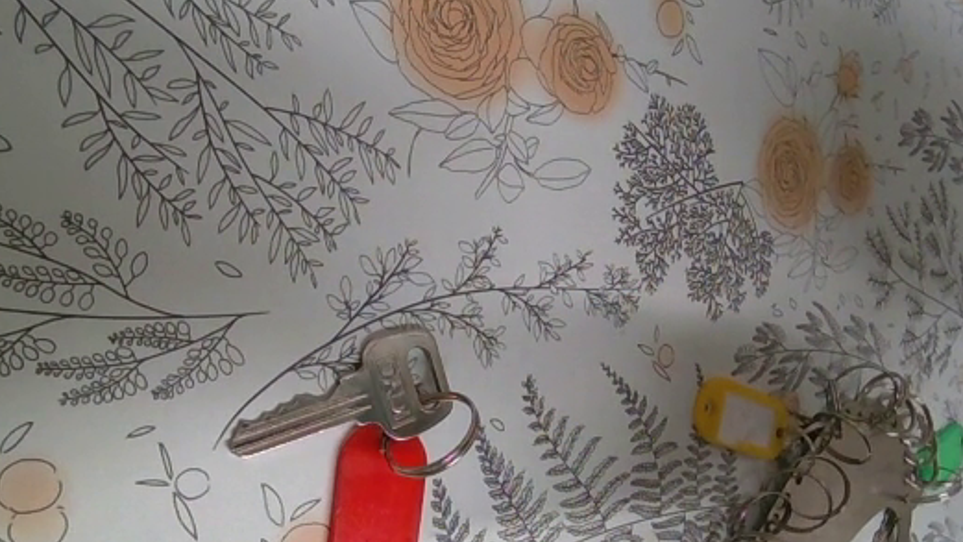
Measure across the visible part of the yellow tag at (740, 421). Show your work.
Physical size ≈ 2.4 cm
Opposite edges: (730, 450), (753, 387)
Apparent size = √((753 - 730)² + (450 - 387)²) = 67 px
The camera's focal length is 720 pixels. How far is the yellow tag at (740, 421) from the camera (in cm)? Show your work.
Depth = focal length · physical size / apparent size = 720 · 2.4 / 67 = 25.8 cm
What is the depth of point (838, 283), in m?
0.278
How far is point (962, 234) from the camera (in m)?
0.338
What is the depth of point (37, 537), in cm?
13.1
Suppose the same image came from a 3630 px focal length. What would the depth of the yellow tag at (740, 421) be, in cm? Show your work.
Depth = focal length · physical size / apparent size = 3630 · 2.4 / 67 = 130.0 cm
